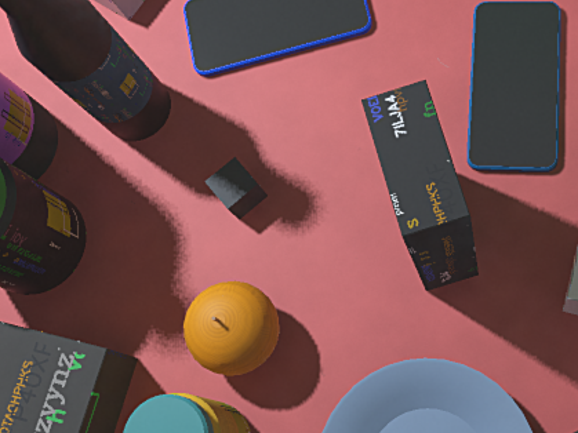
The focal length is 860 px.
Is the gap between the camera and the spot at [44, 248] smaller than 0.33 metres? No.
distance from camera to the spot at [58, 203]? 0.694 metres.
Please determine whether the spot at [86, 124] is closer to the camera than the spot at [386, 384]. No.
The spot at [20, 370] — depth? 0.651 metres.
